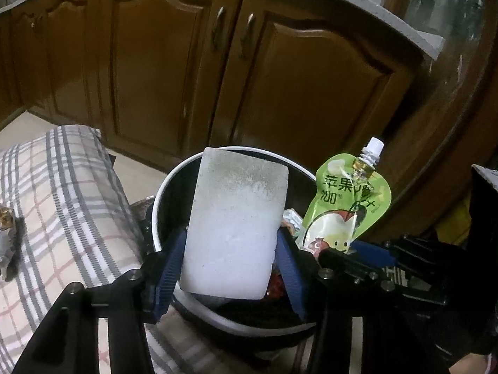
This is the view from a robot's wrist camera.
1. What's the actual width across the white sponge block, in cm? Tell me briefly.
Probably around 4.9cm.
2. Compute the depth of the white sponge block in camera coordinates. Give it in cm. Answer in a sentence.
I'd estimate 12.3cm.
